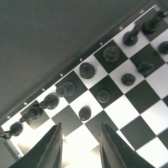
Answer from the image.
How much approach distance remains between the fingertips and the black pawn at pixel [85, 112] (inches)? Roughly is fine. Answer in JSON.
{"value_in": 3}

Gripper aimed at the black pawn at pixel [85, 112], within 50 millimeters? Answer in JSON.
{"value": true}

